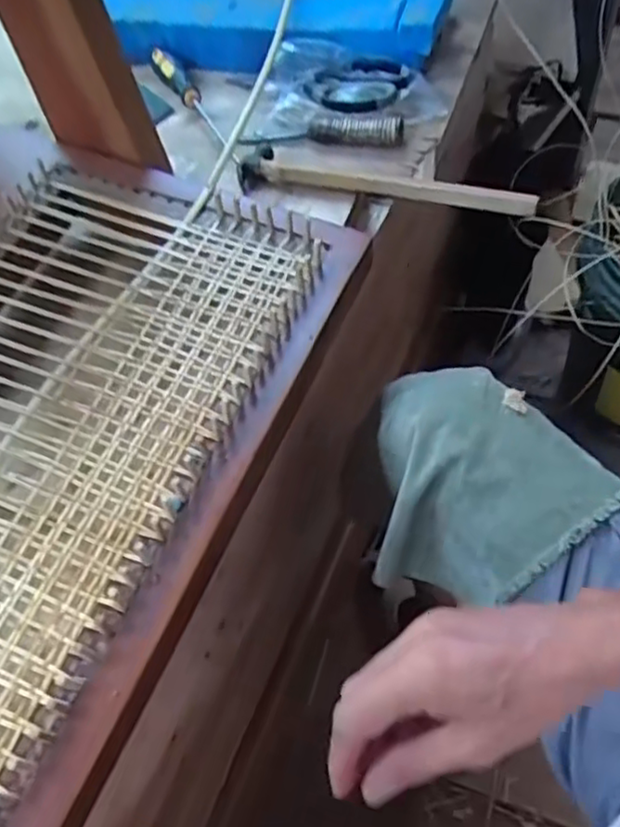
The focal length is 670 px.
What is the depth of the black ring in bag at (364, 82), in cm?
65.9
